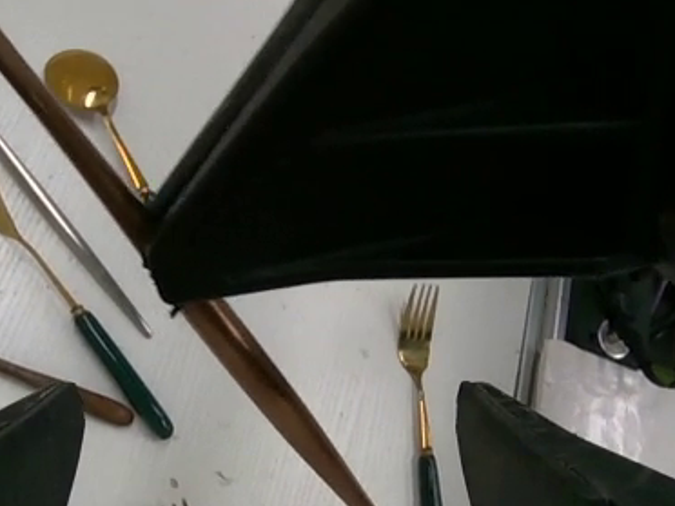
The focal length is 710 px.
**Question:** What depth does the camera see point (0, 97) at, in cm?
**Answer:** About 39.8 centimeters

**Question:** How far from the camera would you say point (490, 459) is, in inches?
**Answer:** About 4.8 inches

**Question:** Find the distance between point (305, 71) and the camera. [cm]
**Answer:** About 10.5 centimeters

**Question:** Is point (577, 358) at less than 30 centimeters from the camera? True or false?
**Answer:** False

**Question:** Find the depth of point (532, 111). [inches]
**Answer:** About 4.3 inches

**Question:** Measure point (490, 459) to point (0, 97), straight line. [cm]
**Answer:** About 37.2 centimeters

